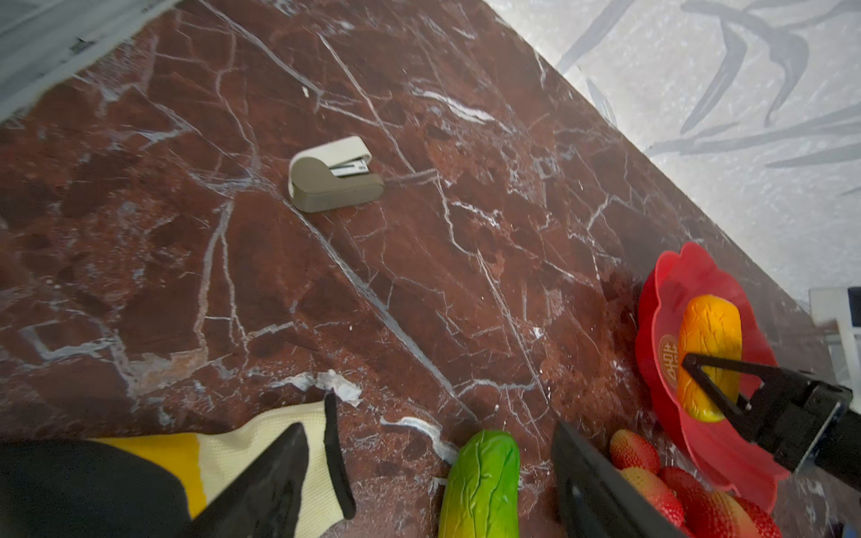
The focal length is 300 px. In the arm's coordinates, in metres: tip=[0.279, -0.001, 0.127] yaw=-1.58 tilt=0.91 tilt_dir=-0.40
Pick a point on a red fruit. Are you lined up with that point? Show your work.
Red fruit: at (758, 518)
Where the gripper would land if it went straight down: (342, 413)
Offset right in the image: about 0.276 m
Offset up in the image: about -0.067 m
Image right, in the arm's axes = (cos(yaw), sin(yaw)) = (cos(-1.58), sin(-1.58)) = (-0.009, -1.000)
Image up, in the arm's axes = (-sin(yaw), cos(yaw)) = (1.000, -0.009)
Move = offset right * image right + offset up * image up = 0.276 * (-0.009, -1.000) + (-0.067) * (1.000, -0.009) = (-0.069, -0.275) m
New position = tip + move = (0.279, -0.001) + (-0.069, -0.275) = (0.210, -0.276) m
Distance to move = sqrt((-0.069)^2 + (-0.275)^2) = 0.284 m
Lined up (within 0.02 m)? 0.284 >= 0.02, so no
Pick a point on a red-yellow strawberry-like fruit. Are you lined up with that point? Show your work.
Red-yellow strawberry-like fruit: at (632, 451)
Where the gripper would land if it went straight down: (342, 413)
Offset right in the image: about 0.242 m
Offset up in the image: about -0.035 m
Image right, in the arm's axes = (cos(yaw), sin(yaw)) = (cos(-1.58), sin(-1.58)) = (-0.009, -1.000)
Image up, in the arm's axes = (-sin(yaw), cos(yaw)) = (1.000, -0.009)
Move = offset right * image right + offset up * image up = 0.242 * (-0.009, -1.000) + (-0.035) * (1.000, -0.009) = (-0.037, -0.242) m
New position = tip + move = (0.279, -0.001) + (-0.037, -0.242) = (0.242, -0.243) m
Distance to move = sqrt((-0.037)^2 + (-0.242)^2) = 0.245 m
Lined up (within 0.02 m)? 0.245 >= 0.02, so no
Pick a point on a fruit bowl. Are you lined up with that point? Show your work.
Fruit bowl: at (737, 466)
Where the gripper would land if it went straight down: (342, 413)
Offset right in the image: about 0.398 m
Offset up in the image: about -0.058 m
Image right, in the arm's axes = (cos(yaw), sin(yaw)) = (cos(-1.58), sin(-1.58)) = (-0.009, -1.000)
Image up, in the arm's axes = (-sin(yaw), cos(yaw)) = (1.000, -0.009)
Move = offset right * image right + offset up * image up = 0.398 * (-0.009, -1.000) + (-0.058) * (1.000, -0.009) = (-0.062, -0.397) m
New position = tip + move = (0.279, -0.001) + (-0.062, -0.397) = (0.217, -0.398) m
Distance to move = sqrt((-0.062)^2 + (-0.397)^2) = 0.402 m
Lined up (within 0.02 m)? 0.402 >= 0.02, so no
